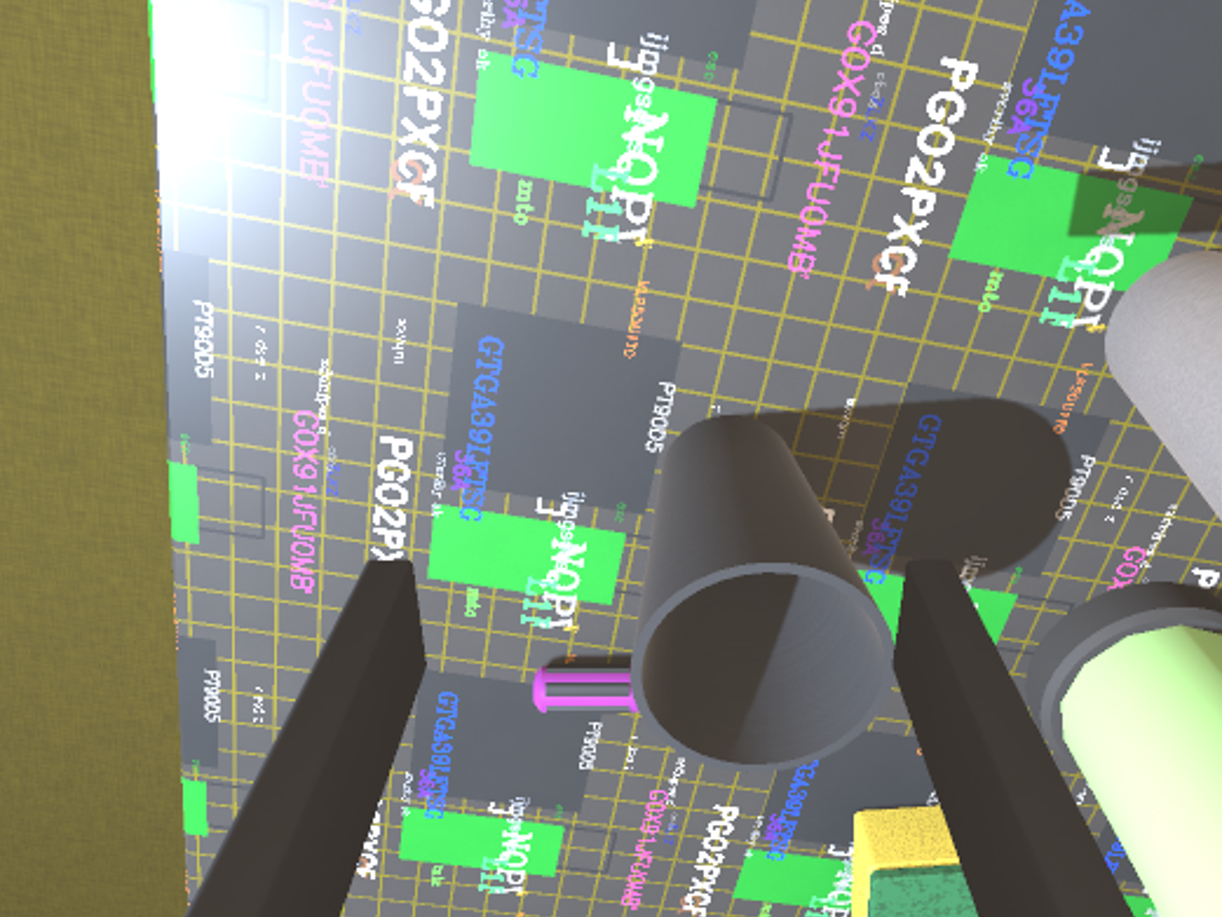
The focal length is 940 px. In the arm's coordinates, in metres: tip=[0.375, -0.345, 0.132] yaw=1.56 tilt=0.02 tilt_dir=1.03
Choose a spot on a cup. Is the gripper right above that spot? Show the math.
Cup: pixel (761, 634)
Going straight down, the gripper lands at: (646, 223)
Offset right in the picture ≈ 0.035 m
Offset up in the picture ≈ -0.120 m
Picture right, in the arm's axes = (cos(yaw), sin(yaw)) = (cos(1.56), sin(1.56)) = (0.011, 1.000)
Picture up, in the arm's axes = (-sin(yaw), cos(yaw)) = (-1.000, 0.011)
Move = offset right · picture right + offset up · picture up = 0.035 · (0.011, 1.000) + (-0.120) · (-1.000, 0.011) = (0.120, 0.034) m
Target = tip + move = (0.375, -0.345) + (0.120, 0.034) = (0.495, -0.311) m
Distance to move = √(0.120² + 0.034²) = 0.125 m
Lined up (within 0.02 m)? 0.125 ≥ 0.02, so no
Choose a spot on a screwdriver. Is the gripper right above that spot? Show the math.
Screwdriver: pixel (585, 688)
Going straight down, the gripper lands at: (646, 223)
Offset right in the picture ≈ -0.026 m
Offset up in the picture ≈ -0.178 m
Picture right, in the arm's axes = (cos(yaw), sin(yaw)) = (cos(1.56), sin(1.56)) = (0.011, 1.000)
Picture up, in the arm's axes = (-sin(yaw), cos(yaw)) = (-1.000, 0.011)
Move = offset right · picture right + offset up · picture up = -0.026 · (0.011, 1.000) + (-0.178) · (-1.000, 0.011) = (0.178, -0.028) m
Target = tip + move = (0.375, -0.345) + (0.178, -0.028) = (0.553, -0.373) m
Distance to move = √(0.178² + (-0.028)²) = 0.180 m
Lined up (within 0.02 m)? 0.180 ≥ 0.02, so no
